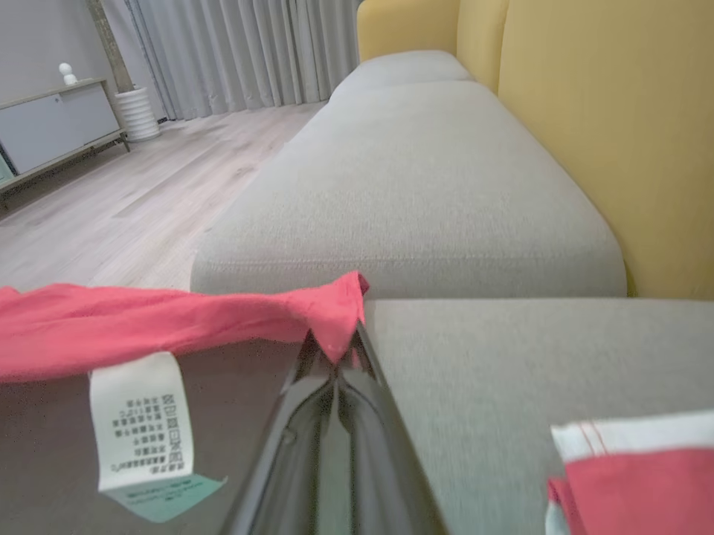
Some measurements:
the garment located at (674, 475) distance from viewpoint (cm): 13.0
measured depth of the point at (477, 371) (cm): 22.8
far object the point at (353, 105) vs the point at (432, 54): point at (432, 54)
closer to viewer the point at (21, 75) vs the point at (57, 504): point at (57, 504)
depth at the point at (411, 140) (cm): 70.0
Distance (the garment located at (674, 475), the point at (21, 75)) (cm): 328.3
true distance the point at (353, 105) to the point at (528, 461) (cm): 103.5
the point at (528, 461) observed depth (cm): 17.4
